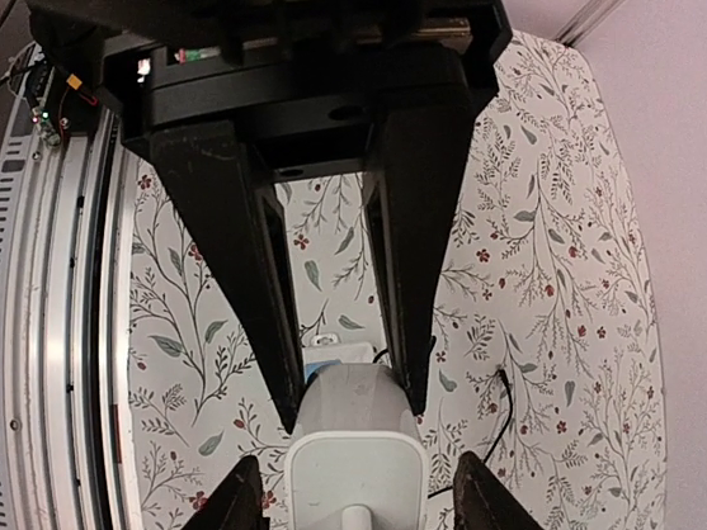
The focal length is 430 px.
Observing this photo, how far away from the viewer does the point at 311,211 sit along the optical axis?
17.35 inches

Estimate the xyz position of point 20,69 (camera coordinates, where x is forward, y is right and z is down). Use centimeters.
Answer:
(37.7, -40.3, -23.3)

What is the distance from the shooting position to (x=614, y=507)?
46.0cm

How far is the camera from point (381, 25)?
0.08m

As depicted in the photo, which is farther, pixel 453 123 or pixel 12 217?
pixel 12 217

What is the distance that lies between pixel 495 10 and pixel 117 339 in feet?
1.29

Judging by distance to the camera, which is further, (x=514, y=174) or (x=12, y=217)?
(x=514, y=174)

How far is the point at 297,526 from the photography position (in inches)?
2.90

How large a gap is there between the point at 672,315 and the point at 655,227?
138 millimetres

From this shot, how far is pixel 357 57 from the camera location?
0.269 ft

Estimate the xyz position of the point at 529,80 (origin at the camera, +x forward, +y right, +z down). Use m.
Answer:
(0.594, 0.276, -0.286)

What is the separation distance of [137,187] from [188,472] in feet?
0.92

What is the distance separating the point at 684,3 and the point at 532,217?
0.44 metres

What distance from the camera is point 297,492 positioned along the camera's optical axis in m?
0.07

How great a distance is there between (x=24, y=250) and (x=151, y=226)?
0.14 metres

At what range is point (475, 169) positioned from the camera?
0.52 meters

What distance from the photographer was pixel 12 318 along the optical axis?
327 mm

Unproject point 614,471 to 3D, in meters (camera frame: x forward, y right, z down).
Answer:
(0.473, 0.357, 0.285)

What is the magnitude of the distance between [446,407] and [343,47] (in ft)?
1.35

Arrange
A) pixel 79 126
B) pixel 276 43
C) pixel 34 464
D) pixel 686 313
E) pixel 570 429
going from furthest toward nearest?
pixel 686 313 > pixel 570 429 > pixel 79 126 > pixel 34 464 > pixel 276 43

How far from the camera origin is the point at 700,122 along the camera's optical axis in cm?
45.9

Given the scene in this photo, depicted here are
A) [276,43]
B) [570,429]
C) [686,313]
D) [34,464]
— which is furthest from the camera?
[686,313]

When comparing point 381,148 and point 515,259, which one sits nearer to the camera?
point 381,148
